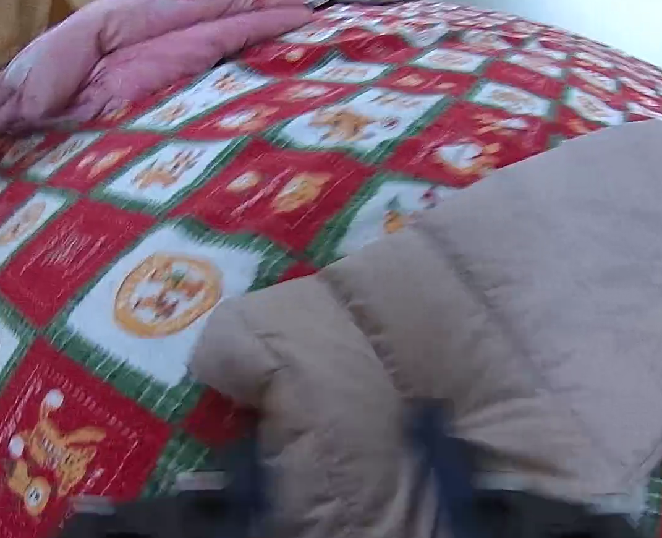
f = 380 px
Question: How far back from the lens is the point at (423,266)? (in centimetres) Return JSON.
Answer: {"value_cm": 13.5}

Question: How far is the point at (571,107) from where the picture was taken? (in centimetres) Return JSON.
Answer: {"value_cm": 32.8}

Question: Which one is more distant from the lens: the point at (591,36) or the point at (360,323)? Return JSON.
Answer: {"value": "point at (591,36)"}

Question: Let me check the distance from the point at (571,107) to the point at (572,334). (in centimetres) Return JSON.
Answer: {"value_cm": 34.7}

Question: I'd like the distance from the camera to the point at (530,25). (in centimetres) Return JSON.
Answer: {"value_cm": 81.6}

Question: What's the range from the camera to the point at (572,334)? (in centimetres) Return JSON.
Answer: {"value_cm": 11.0}

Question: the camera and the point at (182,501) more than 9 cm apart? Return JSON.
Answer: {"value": false}

